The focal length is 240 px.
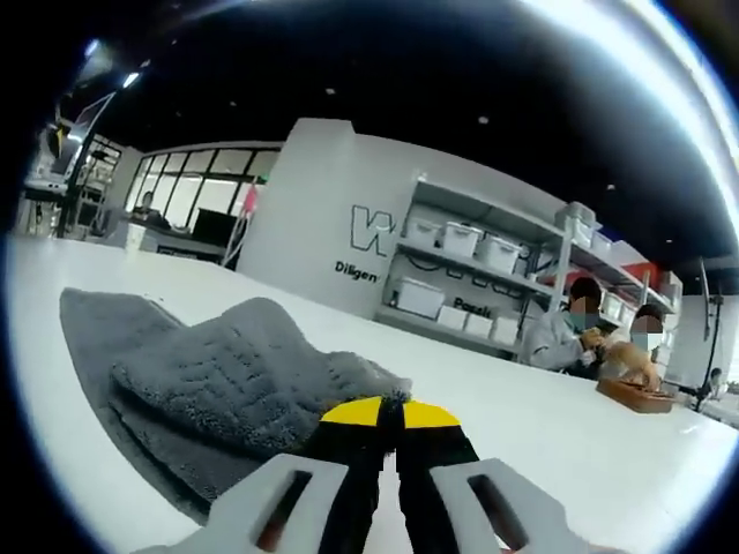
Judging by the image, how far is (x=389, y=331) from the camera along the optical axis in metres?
0.76

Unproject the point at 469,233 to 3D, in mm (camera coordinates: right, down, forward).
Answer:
(686, -442, 1836)

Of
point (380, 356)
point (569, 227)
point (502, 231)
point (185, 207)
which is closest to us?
point (380, 356)

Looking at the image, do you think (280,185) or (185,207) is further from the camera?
(185,207)

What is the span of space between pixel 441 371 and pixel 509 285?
7.507 ft

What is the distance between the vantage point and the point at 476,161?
245.2cm

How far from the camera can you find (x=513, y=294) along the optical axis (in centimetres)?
243.6

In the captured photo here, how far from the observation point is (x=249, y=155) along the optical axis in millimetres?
3235

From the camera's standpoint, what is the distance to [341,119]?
2.46 m

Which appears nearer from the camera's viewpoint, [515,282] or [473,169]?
[515,282]

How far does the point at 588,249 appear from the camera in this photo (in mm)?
1790

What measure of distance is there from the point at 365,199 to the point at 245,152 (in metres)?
2.64

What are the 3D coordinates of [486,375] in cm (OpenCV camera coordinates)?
(25.0, 20.9, 53.0)

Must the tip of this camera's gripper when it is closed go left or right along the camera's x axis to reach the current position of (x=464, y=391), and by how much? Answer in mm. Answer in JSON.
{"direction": "right", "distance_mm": 129}

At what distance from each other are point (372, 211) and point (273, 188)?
1.23 m

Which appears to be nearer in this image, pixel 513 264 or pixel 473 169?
pixel 513 264

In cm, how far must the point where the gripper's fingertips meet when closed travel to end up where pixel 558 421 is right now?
37.4

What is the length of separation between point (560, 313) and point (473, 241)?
2.997ft

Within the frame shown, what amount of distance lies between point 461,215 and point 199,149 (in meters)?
5.01

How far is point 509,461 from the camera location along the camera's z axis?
179 millimetres

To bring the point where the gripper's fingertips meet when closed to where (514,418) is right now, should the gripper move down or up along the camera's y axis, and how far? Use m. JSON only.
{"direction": "down", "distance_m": 0.142}

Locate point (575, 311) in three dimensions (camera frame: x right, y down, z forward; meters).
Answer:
(1.104, 0.125, 1.085)

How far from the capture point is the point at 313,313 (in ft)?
2.26

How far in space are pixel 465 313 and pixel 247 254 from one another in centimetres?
242.9

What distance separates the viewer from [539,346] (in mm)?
1071

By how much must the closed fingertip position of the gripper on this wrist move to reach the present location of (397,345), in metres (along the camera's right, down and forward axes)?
(0.026, 0.087, 0.480)

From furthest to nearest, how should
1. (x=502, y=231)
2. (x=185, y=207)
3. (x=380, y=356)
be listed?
(x=185, y=207) → (x=502, y=231) → (x=380, y=356)
